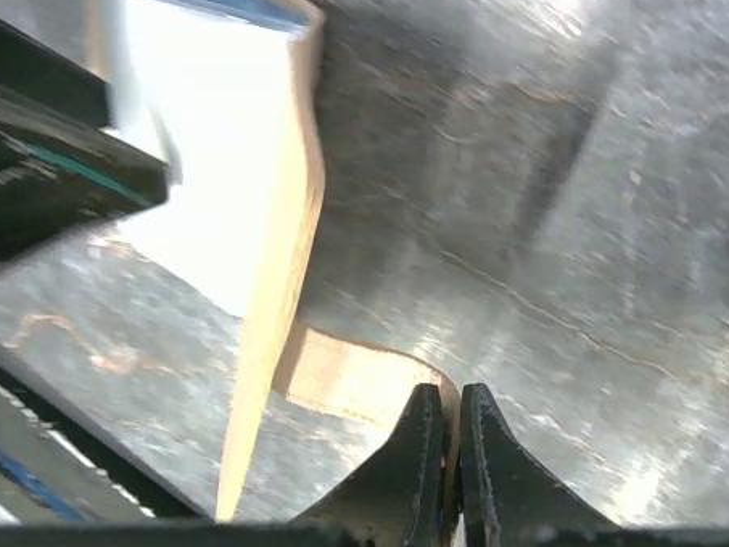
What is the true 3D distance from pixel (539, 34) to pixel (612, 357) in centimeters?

Around 7.8 cm, point to point.

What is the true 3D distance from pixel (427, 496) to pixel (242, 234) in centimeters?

Around 14.9 cm, point to point.

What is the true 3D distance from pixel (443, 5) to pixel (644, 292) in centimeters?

Around 8.0 cm, point to point.

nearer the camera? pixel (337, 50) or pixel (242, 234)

Pixel (337, 50) is in front.

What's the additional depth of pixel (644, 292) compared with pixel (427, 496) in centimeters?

Estimated 7.0 cm.

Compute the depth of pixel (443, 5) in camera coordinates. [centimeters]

Pixel (443, 5) sits about 15.9 cm away.

